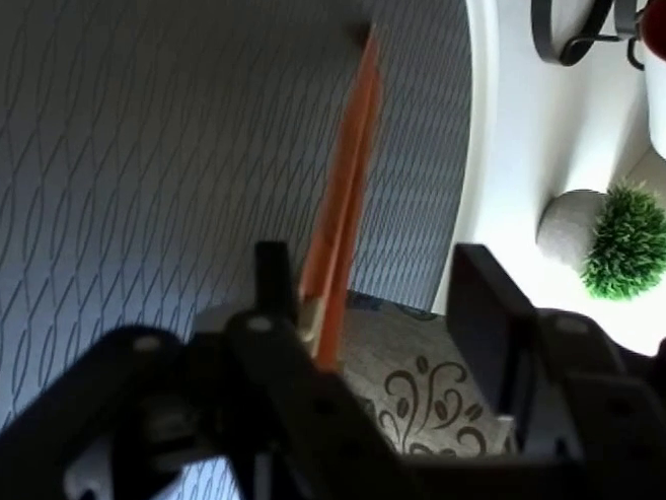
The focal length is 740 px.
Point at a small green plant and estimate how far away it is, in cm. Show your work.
Pixel: (633, 245)
Opposite edges: (618, 299), (648, 192)
Span in the image = √((648 - 618)² + (299 - 192)²) = 111 px
Physical span ≈ 10.8 cm
Distance = focal length · physical span / span in the image = 740 · 10.8 / 111 = 72.0 cm
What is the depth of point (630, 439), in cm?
9.1
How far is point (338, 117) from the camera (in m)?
0.34
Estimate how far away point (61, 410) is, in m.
0.10
